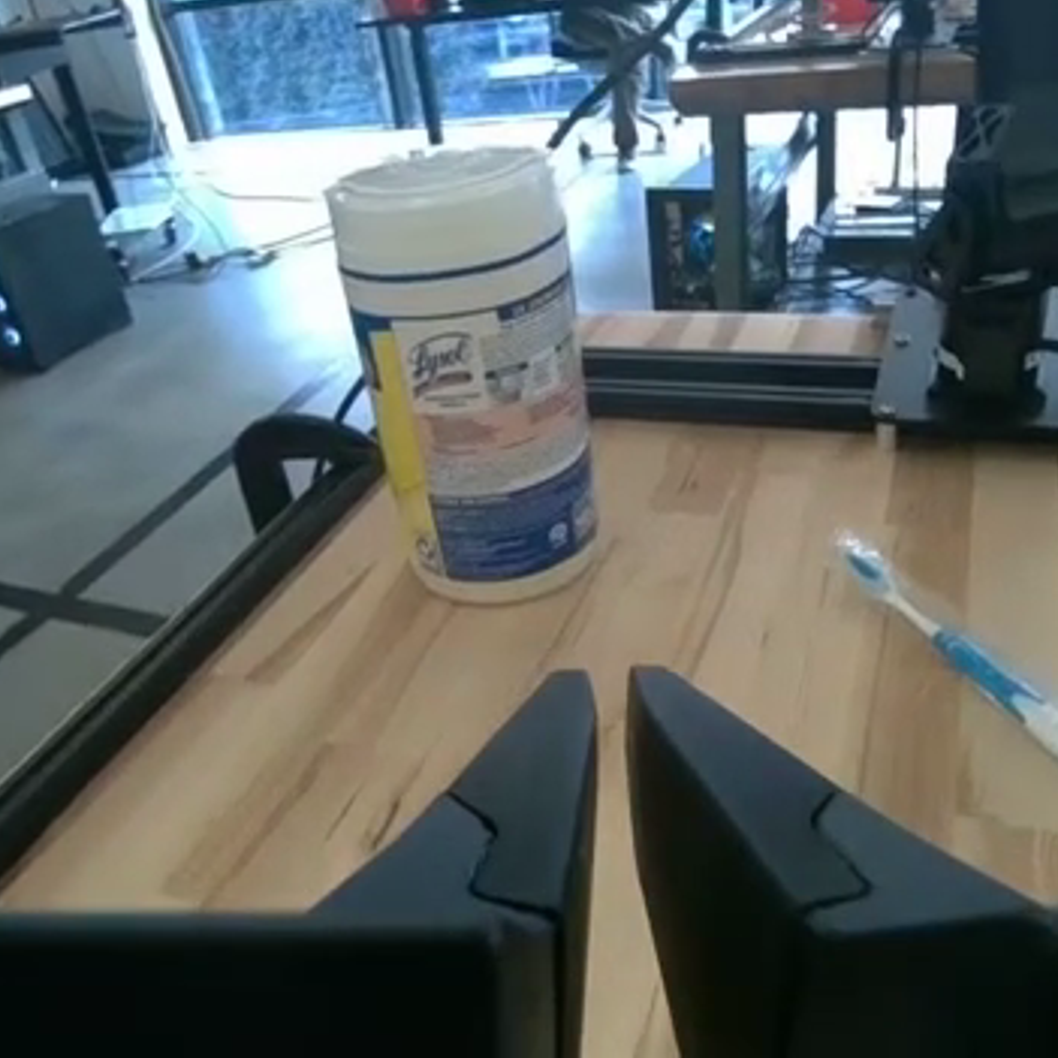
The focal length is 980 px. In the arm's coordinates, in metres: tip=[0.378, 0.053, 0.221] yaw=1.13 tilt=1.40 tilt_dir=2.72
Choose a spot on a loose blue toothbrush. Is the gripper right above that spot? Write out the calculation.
Loose blue toothbrush: pixel (1005, 688)
Where the gripper would land: below the picture
Error right in the picture ≈ 0.163 m
Error up in the picture ≈ 0.231 m
Picture right, in the arm's axes = (cos(yaw), sin(yaw)) = (cos(1.13), sin(1.13)) = (0.427, 0.904)
Picture up, in the arm's axes = (-sin(yaw), cos(yaw)) = (-0.904, 0.427)
Move = error right * picture right + error up * picture up = 0.163 * (0.427, 0.904) + 0.231 * (-0.904, 0.427) = (-0.139, 0.246) m
Goal = tip + move = (0.378, 0.053) + (-0.139, 0.246) = (0.239, 0.299) m
Distance to move = sqrt((-0.139)^2 + 0.246^2) = 0.283 m
Lined up (within 0.02 m)? 0.283 >= 0.02, so no
